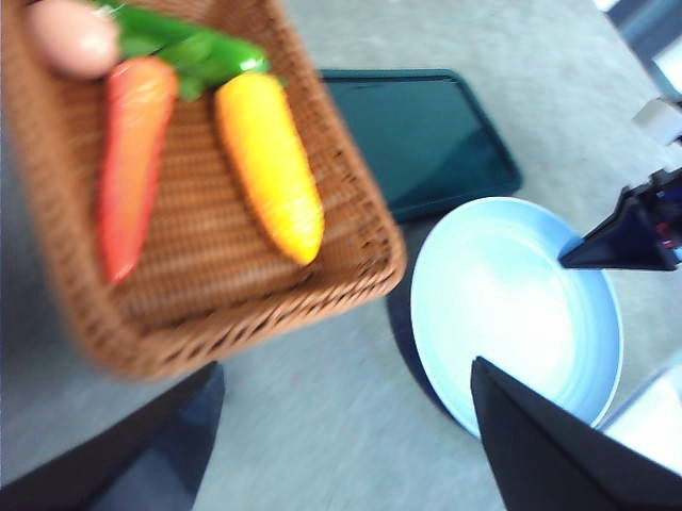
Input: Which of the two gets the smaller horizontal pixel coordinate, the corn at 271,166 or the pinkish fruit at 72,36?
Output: the pinkish fruit
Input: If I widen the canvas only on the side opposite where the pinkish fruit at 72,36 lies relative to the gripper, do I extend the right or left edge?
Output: right
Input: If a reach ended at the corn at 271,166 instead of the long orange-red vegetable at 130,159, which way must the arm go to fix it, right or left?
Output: left
